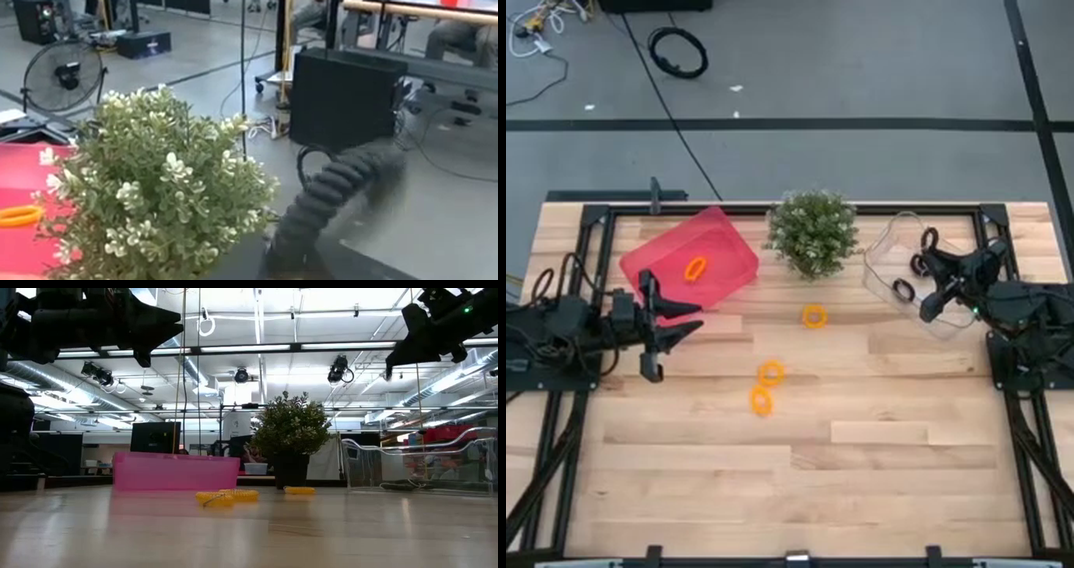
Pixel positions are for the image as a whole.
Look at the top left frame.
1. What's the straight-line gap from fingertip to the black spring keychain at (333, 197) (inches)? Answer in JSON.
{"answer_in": 0.8}
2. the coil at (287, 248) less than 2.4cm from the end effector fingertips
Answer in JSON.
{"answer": true}
